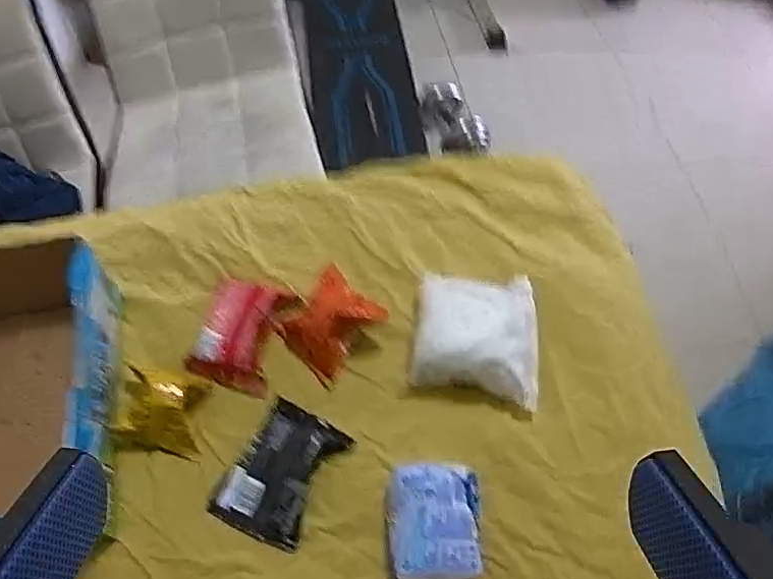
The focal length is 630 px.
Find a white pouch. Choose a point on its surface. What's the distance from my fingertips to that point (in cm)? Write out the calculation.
Where the fingertips would meet: pixel (370, 446), depth ≈ 12.9 cm
White pouch: pixel (476, 330), depth ≈ 53.0 cm
Forward = object depth − fingertip depth = 53.0 − 12.9 = 40.1 cm
Right of the fingertips ≈ 9.4 cm
Down from the fingertips ≈ 1.2 cm
Straight-line distance = √(forward² + right² + down²) = √(40.1² + 9.4² + 1.2²) = 41.2 cm
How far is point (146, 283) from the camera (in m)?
0.62
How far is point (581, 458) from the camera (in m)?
0.50
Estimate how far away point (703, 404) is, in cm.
128.2
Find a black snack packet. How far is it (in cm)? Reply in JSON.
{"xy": [261, 496], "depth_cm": 49.8}
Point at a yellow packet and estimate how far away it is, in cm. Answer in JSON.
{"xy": [154, 408], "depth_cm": 50.8}
